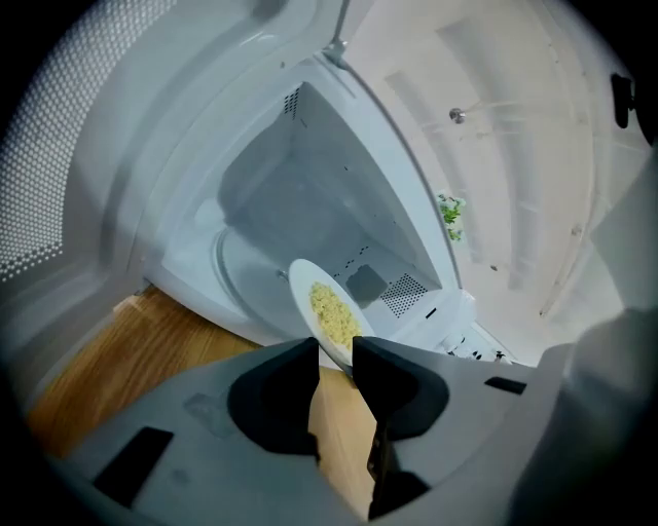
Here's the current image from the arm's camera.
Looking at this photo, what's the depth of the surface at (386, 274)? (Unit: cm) Roughly 28.8 cm.
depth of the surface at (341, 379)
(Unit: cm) Maybe 23.5 cm.
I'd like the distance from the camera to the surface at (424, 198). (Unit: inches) 4.5 in or so.
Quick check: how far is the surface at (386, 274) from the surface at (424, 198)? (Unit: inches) I'd say 7.6 in.
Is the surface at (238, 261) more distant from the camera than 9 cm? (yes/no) Yes
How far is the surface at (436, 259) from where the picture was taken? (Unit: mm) 153 mm, roughly.
